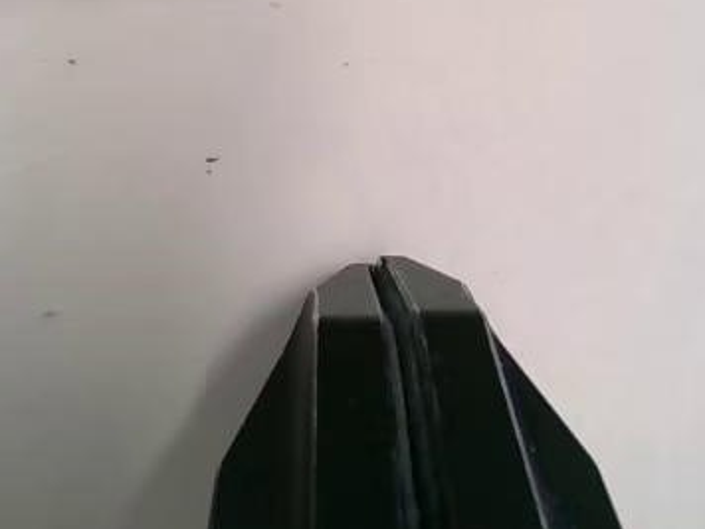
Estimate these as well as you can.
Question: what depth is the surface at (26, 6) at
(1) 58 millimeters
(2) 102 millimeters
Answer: (2)

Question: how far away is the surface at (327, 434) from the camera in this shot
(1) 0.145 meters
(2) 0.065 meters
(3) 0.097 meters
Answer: (2)

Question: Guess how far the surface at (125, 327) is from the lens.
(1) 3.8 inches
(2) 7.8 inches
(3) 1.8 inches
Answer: (1)

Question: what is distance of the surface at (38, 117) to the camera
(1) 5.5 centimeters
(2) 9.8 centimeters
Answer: (2)

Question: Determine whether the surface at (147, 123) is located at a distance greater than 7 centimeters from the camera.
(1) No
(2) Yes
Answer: (2)

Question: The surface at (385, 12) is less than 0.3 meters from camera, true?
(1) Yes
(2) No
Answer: (1)

